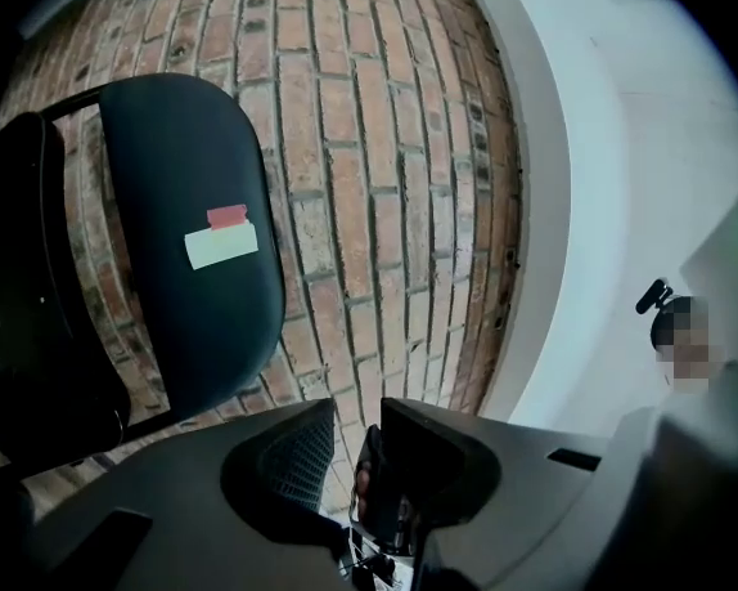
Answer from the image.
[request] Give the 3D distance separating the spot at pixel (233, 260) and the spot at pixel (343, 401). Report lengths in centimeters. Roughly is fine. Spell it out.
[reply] Thirty-four centimetres
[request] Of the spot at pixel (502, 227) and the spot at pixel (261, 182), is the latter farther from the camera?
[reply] No
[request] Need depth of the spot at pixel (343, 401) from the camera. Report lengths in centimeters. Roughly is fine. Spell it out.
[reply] Thirty-eight centimetres
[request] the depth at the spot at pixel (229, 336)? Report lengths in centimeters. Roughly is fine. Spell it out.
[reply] Twenty centimetres
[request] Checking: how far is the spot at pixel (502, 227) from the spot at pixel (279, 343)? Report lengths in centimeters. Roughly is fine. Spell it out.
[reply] Fifty-two centimetres
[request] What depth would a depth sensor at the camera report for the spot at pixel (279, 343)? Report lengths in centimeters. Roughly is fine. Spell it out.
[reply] Twenty-nine centimetres
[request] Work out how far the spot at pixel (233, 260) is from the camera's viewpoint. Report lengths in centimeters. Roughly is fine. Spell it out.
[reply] Nineteen centimetres
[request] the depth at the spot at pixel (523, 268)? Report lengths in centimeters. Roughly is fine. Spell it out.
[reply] Forty-one centimetres
